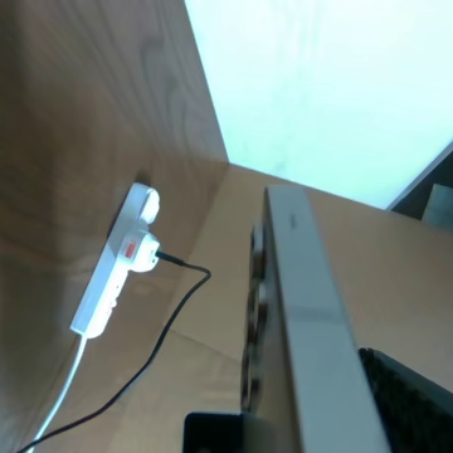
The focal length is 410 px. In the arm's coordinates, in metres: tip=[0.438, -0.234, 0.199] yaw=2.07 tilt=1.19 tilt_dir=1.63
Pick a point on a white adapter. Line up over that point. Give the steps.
White adapter: pixel (134, 246)
Spot straight below the gripper: left of the picture
Gap right in the picture ≈ 0.228 m
Gap up in the picture ≈ -0.303 m
Picture right, in the arm's axes = (cos(yaw), sin(yaw)) = (cos(2.07), sin(2.07)) = (-0.479, 0.878)
Picture up, in the arm's axes = (-sin(yaw), cos(yaw)) = (-0.878, -0.479)
Move = gap right × picture right + gap up × picture up = 0.228 × (-0.479, 0.878) + (-0.303) × (-0.878, -0.479) = (0.157, 0.345) m
Target = tip + move = (0.438, -0.234) + (0.157, 0.345) = (0.595, 0.111) m
Distance to move = √(0.157² + 0.345²) = 0.379 m
Already lined up (within 0.02 m)? 0.379 ≥ 0.02, so no
